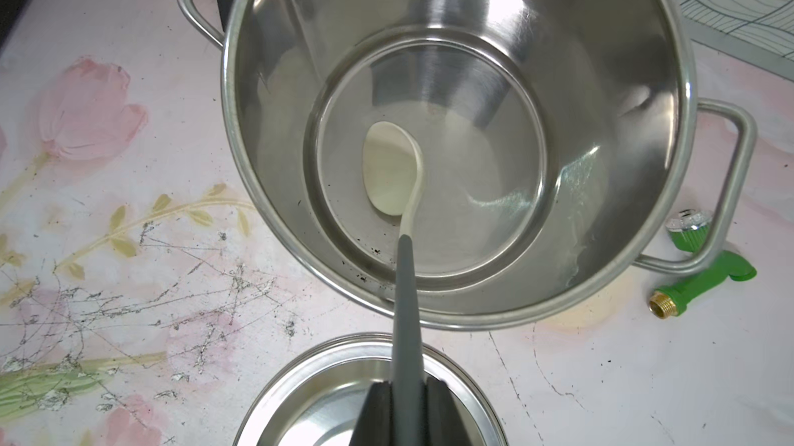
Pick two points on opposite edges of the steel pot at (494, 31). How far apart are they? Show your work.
Actual span ≈ 28.4 cm
Edge pixels: (225, 122), (753, 122)
Span in the image = 753 - 225 = 528 px
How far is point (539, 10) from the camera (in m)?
0.280
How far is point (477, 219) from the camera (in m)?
0.343
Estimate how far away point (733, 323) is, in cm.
33.9
